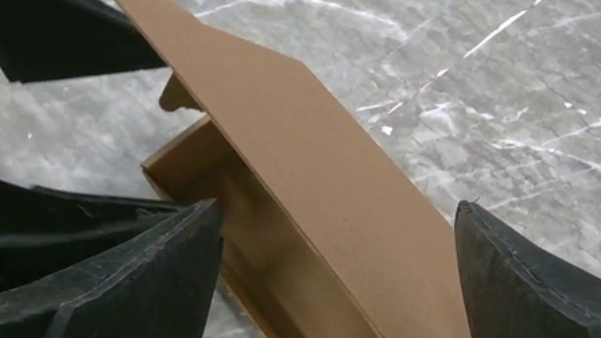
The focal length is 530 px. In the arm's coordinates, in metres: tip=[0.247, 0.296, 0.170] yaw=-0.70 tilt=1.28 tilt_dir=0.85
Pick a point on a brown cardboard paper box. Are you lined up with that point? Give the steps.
Brown cardboard paper box: pixel (340, 261)
Spot straight below the gripper: (336, 219)
Error right in the picture ≈ 0.001 m
Error up in the picture ≈ -0.014 m
Picture right, in the arm's axes = (cos(yaw), sin(yaw)) = (cos(-0.70), sin(-0.70)) = (0.765, -0.644)
Picture up, in the arm's axes = (-sin(yaw), cos(yaw)) = (0.644, 0.765)
Move = error right × picture right + error up × picture up = 0.001 × (0.765, -0.644) + (-0.014) × (0.644, 0.765) = (-0.008, -0.011) m
Goal = tip + move = (0.247, 0.296) + (-0.008, -0.011) = (0.239, 0.285) m
Length of the move = √((-0.008)² + (-0.011)²) = 0.014 m
Lined up (within 0.02 m)? 0.014 < 0.02, so yes
